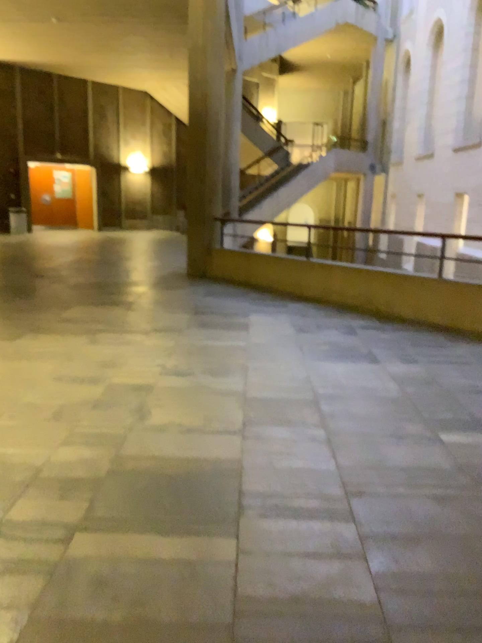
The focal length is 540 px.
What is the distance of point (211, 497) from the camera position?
2.23 meters

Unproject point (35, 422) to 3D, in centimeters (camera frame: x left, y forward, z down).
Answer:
(111, 293, 58)

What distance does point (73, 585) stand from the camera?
67.1 inches

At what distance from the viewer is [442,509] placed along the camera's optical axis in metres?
2.20

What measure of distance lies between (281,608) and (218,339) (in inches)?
123

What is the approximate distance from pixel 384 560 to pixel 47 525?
48.4 inches

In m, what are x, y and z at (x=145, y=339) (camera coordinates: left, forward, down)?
(0.80, 4.58, 0.21)

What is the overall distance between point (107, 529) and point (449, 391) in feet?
8.25

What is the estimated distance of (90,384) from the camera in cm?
350

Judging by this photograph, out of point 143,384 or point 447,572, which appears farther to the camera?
point 143,384

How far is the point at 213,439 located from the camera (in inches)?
109

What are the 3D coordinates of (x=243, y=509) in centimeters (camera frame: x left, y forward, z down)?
(-1, 214, 78)

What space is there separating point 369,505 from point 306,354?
2.19 metres

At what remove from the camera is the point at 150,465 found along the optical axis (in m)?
2.48

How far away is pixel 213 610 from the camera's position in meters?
1.62

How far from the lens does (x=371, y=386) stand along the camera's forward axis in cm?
365

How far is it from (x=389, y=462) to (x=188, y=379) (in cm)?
153

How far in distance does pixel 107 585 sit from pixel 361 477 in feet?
3.98

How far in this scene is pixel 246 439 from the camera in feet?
9.10
